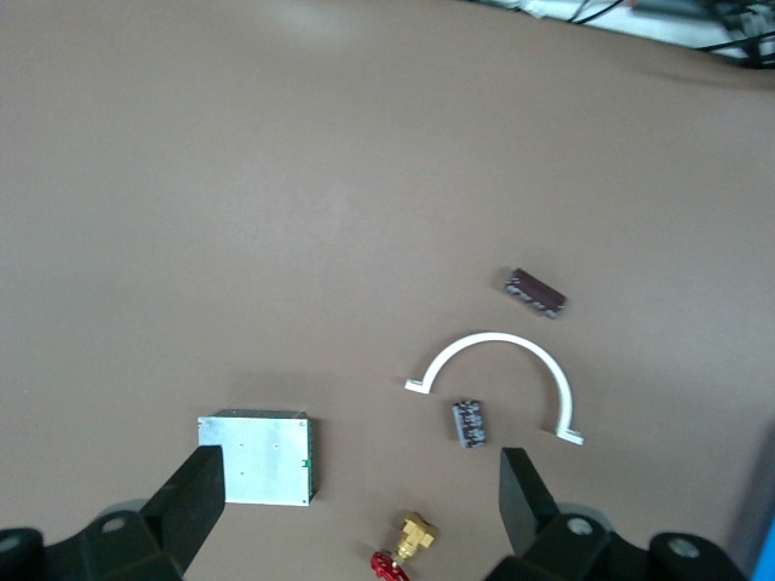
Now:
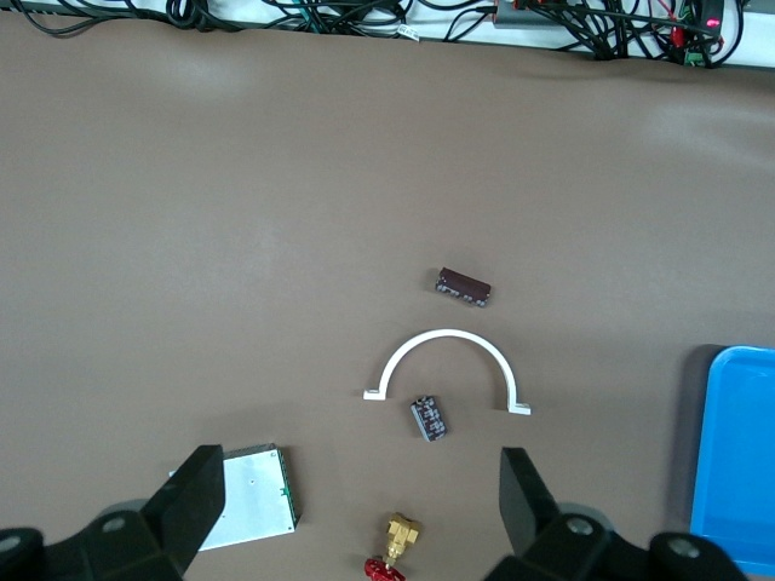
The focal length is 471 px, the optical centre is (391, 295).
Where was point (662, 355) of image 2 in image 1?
[747, 413]
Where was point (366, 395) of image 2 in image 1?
[408, 384]
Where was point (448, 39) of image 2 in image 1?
[574, 21]
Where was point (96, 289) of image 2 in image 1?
[163, 222]
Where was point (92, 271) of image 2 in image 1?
[162, 204]
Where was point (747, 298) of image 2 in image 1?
out of view
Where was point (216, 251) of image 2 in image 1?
[285, 205]
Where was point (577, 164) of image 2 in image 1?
[692, 182]
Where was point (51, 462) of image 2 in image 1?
[92, 382]
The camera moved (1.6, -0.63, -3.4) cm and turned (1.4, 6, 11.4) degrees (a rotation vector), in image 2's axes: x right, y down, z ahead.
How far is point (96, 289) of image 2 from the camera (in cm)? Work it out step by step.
In image 1: (163, 222)
Lens distortion: small
Corrected for the turn = (163, 222) rotated by (-1.4, -6, -11.4) degrees = (90, 284)
Shift in x = 90 - 96 = -6 px, too small to triangulate
Depth by eye ≈ 57.9 cm
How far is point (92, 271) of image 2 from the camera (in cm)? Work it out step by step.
In image 1: (162, 204)
Lens distortion: small
Corrected for the turn = (162, 204) rotated by (-1.4, -6, -11.4) degrees = (85, 265)
Shift in x = 85 - 92 = -7 px, too small to triangulate
Depth by eye ≈ 57.9 cm
